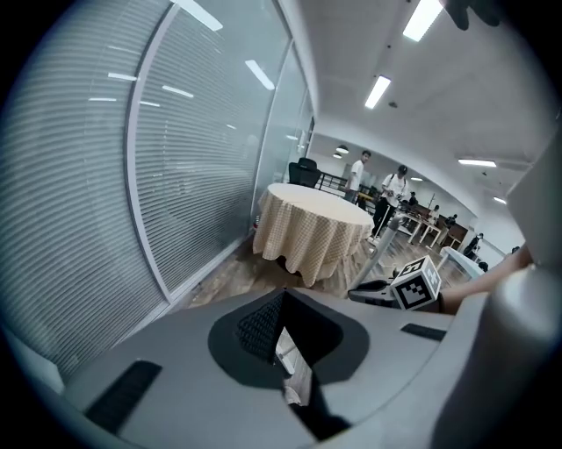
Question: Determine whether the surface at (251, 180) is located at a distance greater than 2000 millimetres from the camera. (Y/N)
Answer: N

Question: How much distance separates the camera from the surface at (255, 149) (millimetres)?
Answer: around 1123 millimetres

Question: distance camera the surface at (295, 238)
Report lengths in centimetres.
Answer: around 87.0 centimetres

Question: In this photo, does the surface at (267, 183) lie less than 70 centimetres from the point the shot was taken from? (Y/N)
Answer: N

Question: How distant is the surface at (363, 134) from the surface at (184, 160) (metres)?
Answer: around 4.381 metres

